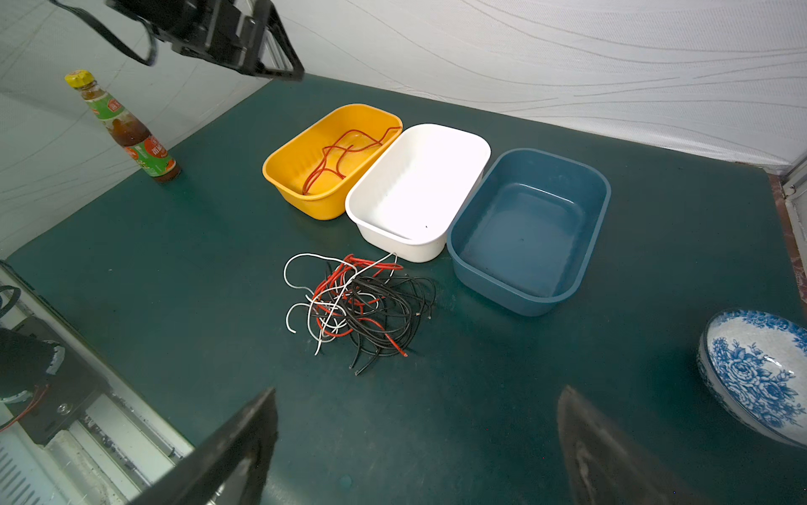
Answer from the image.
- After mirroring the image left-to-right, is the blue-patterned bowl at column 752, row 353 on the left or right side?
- left
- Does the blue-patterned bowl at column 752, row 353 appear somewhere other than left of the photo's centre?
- yes
